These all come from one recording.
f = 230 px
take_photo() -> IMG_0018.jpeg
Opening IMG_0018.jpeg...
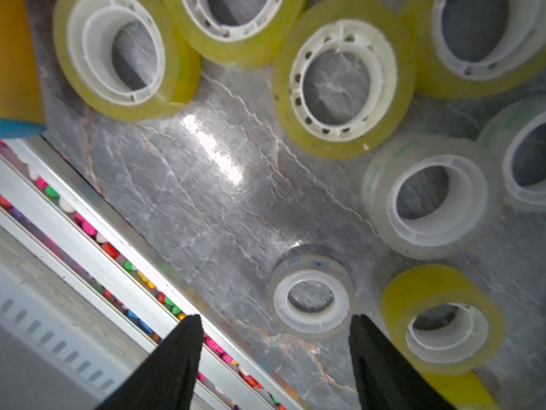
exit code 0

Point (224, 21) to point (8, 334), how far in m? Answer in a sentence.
It's about 0.245 m.
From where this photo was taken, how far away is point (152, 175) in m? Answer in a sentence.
It's 0.115 m away.
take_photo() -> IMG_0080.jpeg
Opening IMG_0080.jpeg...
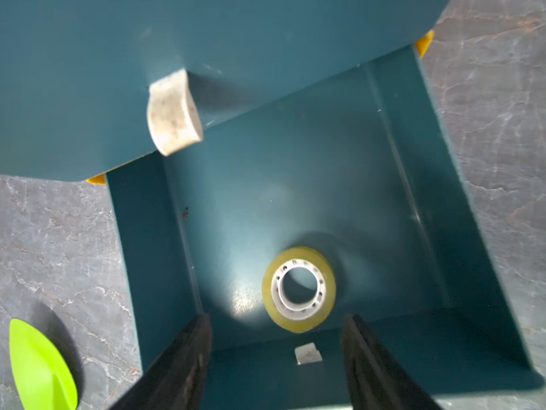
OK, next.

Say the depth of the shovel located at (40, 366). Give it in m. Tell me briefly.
0.228 m or so.
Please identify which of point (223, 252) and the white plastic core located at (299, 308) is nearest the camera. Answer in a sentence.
The white plastic core located at (299, 308) is closer to the camera.
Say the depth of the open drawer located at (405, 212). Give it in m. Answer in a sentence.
It's roughly 0.155 m from the lens.
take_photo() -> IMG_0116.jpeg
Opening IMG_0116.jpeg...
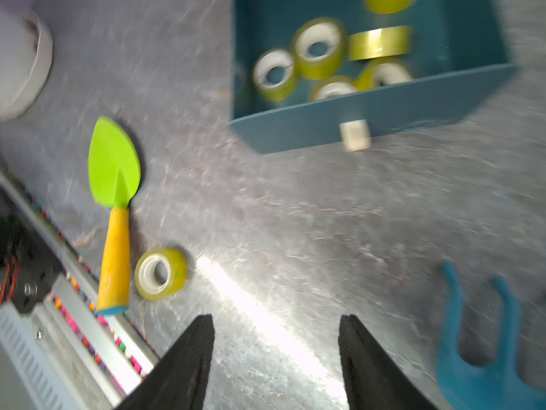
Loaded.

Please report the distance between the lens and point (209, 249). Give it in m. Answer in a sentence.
It's 0.232 m away.
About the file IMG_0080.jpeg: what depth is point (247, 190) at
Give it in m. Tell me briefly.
Close to 0.183 m.
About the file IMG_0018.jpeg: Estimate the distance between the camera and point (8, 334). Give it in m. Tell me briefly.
Somewhere near 0.169 m.
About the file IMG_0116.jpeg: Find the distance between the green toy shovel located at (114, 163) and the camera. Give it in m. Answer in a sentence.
It's 0.272 m away.
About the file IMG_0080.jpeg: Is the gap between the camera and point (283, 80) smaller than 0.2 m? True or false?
True.
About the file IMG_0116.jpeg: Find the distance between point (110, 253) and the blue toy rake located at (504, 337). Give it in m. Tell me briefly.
Close to 0.322 m.
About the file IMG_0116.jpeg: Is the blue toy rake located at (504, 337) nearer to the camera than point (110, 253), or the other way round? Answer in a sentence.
The blue toy rake located at (504, 337) is in front.
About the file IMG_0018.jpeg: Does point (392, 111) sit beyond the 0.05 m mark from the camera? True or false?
True.
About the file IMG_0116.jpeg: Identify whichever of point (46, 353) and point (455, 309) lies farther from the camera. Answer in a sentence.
That's point (46, 353).
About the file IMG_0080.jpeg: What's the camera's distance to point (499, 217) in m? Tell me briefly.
Roughly 0.143 m.
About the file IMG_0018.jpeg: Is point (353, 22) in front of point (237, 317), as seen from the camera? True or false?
True.
